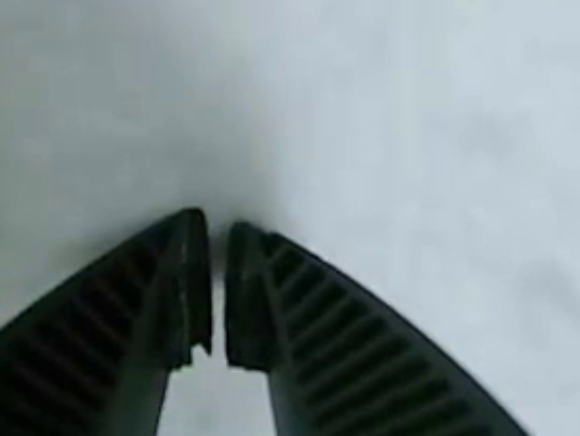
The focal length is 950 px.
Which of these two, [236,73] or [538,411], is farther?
[538,411]

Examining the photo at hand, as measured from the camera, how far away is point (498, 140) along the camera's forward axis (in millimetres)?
116

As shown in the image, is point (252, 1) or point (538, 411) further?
point (538, 411)

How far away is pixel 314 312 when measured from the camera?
10.8 centimetres

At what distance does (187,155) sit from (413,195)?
29 millimetres

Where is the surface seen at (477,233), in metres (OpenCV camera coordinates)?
(0.024, 0.002, 0.122)

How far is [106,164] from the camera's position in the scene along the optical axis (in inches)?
4.60

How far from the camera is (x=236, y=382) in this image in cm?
13.3

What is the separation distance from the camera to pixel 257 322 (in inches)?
4.46

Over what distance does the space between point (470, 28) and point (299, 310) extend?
0.038 meters

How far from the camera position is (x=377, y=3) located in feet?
0.356

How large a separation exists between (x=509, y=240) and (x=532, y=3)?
3.1cm

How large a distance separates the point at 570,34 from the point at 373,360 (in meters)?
0.044

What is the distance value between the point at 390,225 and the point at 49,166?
43 millimetres

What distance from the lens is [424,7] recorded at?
10.9 centimetres

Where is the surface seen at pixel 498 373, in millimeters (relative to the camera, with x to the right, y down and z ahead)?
(28, 21, 132)

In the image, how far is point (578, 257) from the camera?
0.406 feet

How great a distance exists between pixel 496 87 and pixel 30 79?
0.182 ft

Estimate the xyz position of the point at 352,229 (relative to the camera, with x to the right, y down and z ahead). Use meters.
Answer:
(0.008, 0.001, 0.121)

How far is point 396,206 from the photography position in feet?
0.394
